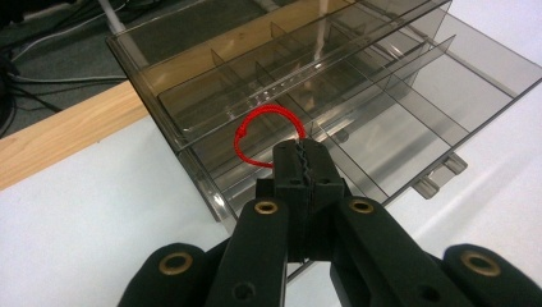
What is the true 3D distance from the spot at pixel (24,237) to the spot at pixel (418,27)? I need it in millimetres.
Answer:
roughly 363 millimetres
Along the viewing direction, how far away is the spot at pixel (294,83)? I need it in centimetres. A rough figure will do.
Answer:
roughly 17 centimetres
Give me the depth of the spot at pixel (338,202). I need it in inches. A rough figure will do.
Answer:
roughly 3 inches
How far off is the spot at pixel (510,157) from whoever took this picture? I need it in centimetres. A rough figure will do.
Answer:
roughly 25 centimetres
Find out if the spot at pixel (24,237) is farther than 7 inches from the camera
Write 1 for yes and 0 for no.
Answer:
1
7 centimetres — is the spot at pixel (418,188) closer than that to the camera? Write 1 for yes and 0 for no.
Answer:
0
